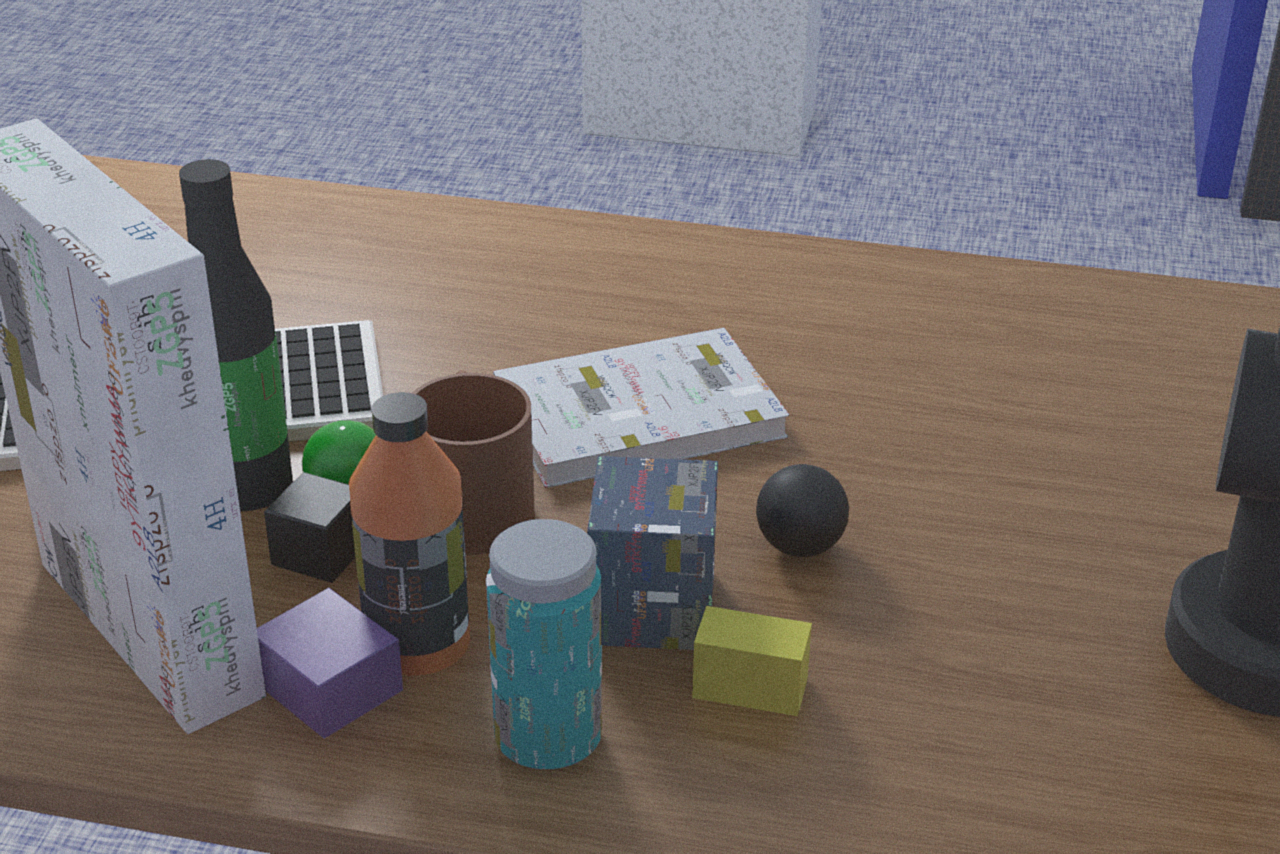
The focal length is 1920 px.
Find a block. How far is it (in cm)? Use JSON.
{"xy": [751, 660], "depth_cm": 107.4}
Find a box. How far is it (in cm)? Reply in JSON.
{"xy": [328, 662], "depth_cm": 106.4}
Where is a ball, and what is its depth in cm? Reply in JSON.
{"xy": [802, 510], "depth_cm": 117.0}
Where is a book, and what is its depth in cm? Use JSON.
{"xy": [645, 404], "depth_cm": 131.4}
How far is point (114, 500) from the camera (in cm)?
102.4
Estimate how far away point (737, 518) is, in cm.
124.0
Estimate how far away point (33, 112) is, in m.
3.768
